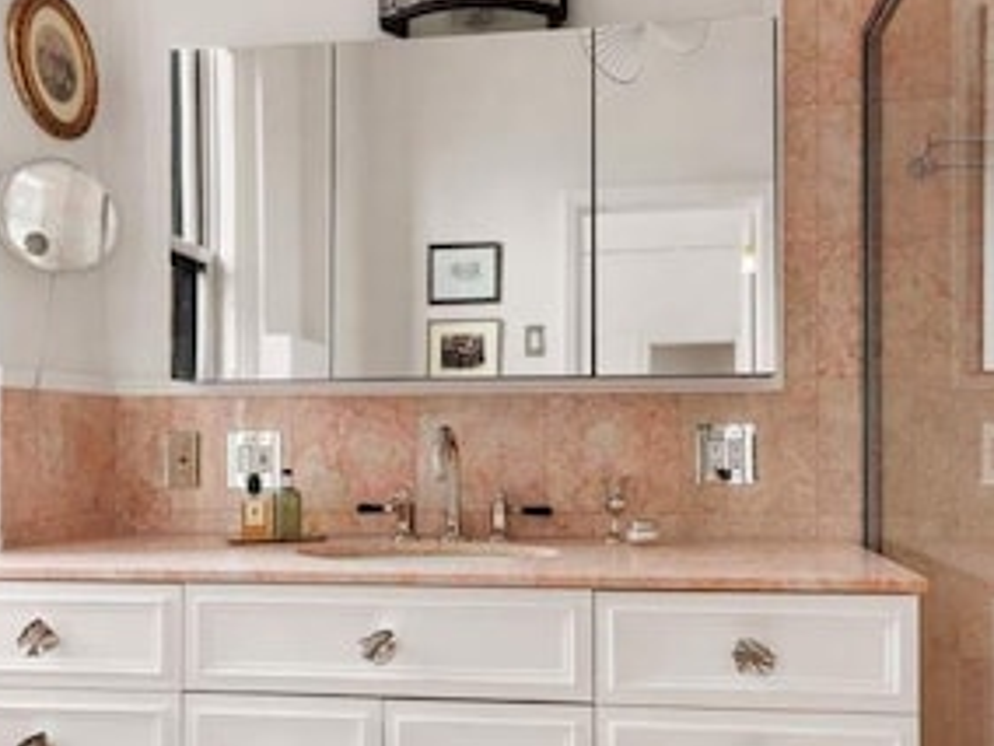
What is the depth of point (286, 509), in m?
2.252
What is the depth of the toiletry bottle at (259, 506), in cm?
225.0
